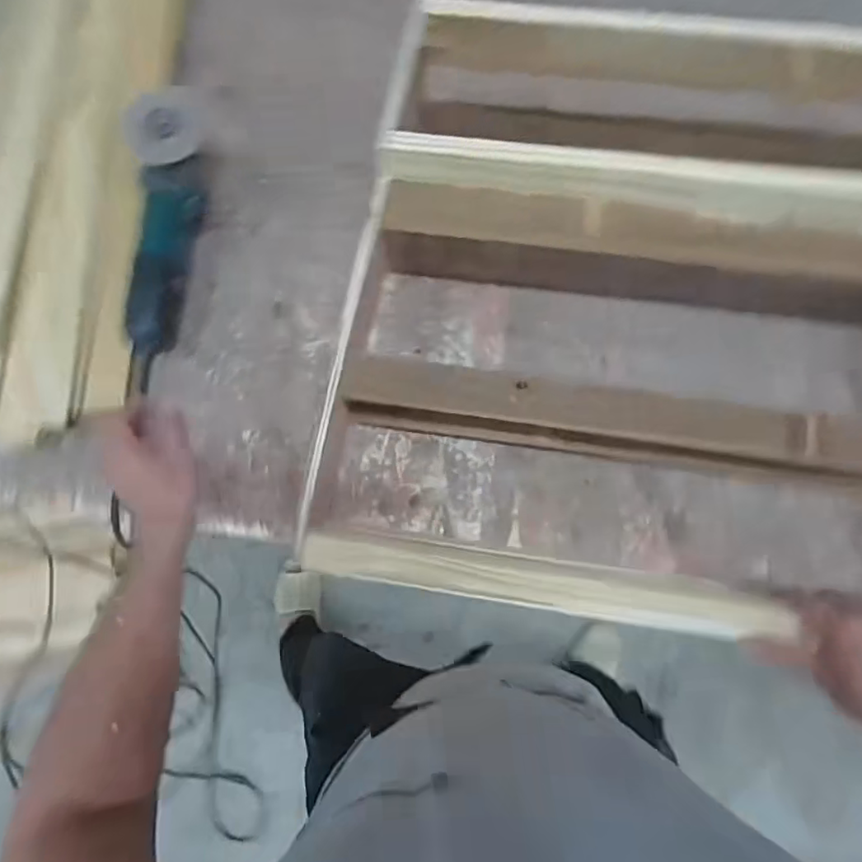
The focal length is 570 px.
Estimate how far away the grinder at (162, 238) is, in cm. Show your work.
Endpoints: (165, 88), (164, 353)
Real size ≈ 30.6 cm
Size in the image = √((165 − 164)² + (353 − 88)²) = 265 px
Distance = focal length × real size / size in the image = 570 × 30.6 / 265 = 65.8 cm
